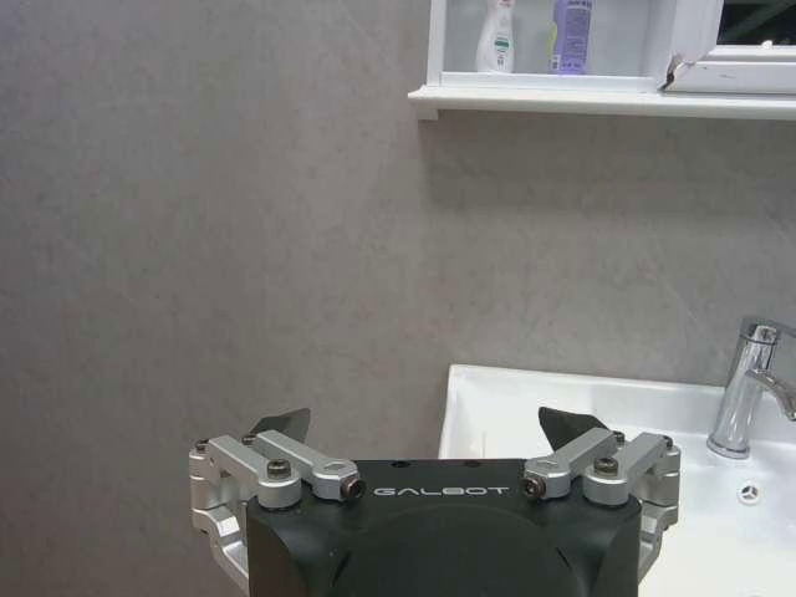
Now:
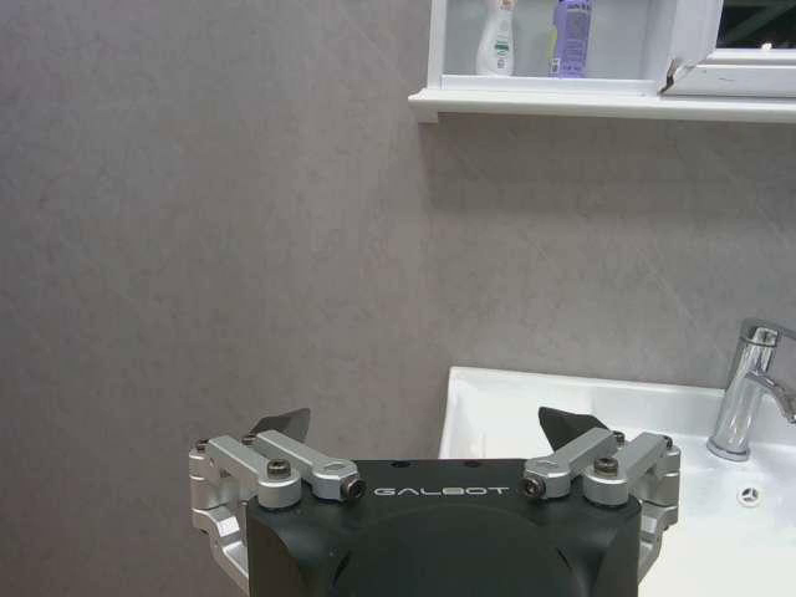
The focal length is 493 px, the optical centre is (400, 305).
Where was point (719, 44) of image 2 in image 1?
[720, 41]
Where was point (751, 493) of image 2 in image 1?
[751, 490]
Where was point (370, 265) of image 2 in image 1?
[369, 263]
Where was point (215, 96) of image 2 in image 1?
[214, 93]
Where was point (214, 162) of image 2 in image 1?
[213, 160]
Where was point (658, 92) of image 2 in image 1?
[659, 89]
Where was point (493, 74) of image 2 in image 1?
[493, 71]
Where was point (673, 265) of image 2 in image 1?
[673, 263]
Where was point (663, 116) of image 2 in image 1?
[664, 113]
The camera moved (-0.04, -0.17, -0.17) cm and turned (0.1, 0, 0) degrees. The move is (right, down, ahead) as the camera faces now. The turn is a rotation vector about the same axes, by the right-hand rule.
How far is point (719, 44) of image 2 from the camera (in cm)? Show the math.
Same point in image 1: (720, 41)
Lens distortion: small
Corrected for the turn = (720, 41) rotated by (-0.1, 0, 0) degrees = (720, 42)
Parallax in y = 42 − 44 = -2 px, too small to triangulate
Depth by eye ≈ 55.7 cm
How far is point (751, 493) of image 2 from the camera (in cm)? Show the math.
Same point in image 1: (751, 490)
Lens distortion: small
Corrected for the turn = (751, 490) rotated by (-0.1, 0, 0) degrees = (751, 491)
Parallax in y = 491 − 493 = -2 px, too small to triangulate
Depth by eye ≈ 62.2 cm
